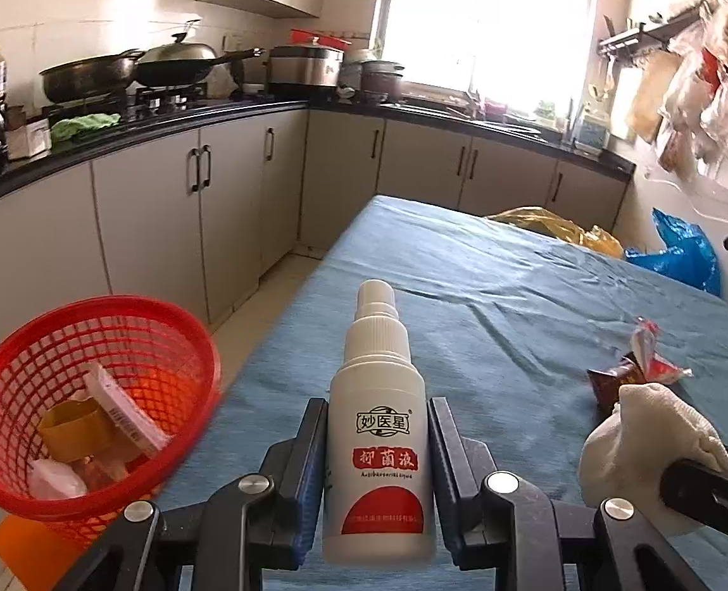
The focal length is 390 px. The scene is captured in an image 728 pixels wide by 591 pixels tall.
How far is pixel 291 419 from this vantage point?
0.215 meters

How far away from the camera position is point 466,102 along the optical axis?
5.878ft

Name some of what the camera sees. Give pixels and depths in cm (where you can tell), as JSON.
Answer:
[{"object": "red label", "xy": [386, 459], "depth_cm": 9.1}, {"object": "red mesh plastic basket", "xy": [90, 394]}]

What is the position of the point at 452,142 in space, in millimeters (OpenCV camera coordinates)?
(361, -640, 1498)

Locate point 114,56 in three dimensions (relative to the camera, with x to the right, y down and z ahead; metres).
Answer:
(-0.629, -0.602, 0.687)

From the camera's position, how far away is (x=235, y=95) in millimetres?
1486

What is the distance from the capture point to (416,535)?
3.26 inches

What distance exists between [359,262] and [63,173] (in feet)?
2.111

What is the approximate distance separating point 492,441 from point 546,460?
1.50 inches

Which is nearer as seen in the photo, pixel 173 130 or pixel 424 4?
pixel 173 130

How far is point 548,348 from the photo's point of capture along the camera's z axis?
314 millimetres

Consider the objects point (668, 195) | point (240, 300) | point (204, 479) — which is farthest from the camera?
point (240, 300)

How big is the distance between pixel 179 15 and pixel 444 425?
73.05 inches

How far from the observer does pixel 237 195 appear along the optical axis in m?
1.264

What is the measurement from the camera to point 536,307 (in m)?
0.370

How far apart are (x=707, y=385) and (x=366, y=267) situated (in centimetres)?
40.0

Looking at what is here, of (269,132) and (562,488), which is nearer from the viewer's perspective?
(562,488)

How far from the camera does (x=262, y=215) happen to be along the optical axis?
4.894 feet
